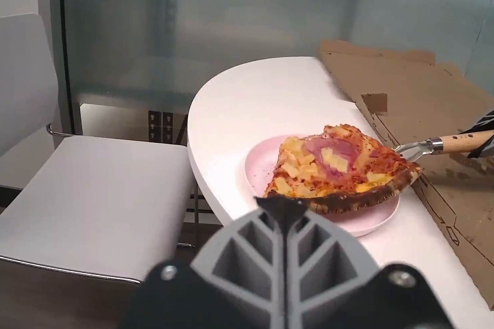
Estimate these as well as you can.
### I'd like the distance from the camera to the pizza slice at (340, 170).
35.5 centimeters

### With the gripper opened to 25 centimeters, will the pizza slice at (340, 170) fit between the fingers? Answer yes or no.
Yes

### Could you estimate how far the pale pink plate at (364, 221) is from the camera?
34.7 centimeters

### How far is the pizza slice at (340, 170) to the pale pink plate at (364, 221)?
6.0 centimeters

